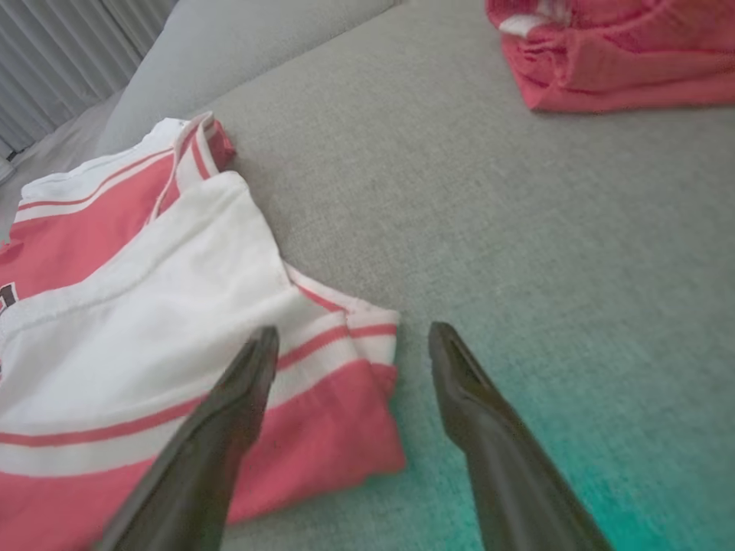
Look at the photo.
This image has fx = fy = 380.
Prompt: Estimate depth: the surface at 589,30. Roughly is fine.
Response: 15 cm

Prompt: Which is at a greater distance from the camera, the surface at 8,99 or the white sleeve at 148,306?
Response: the surface at 8,99

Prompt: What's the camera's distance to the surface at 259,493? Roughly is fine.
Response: 9 cm

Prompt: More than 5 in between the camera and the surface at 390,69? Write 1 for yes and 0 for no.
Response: 1

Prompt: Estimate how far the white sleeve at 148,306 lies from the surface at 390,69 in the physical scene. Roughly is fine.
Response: 19 cm

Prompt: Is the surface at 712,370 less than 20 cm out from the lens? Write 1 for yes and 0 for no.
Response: 1

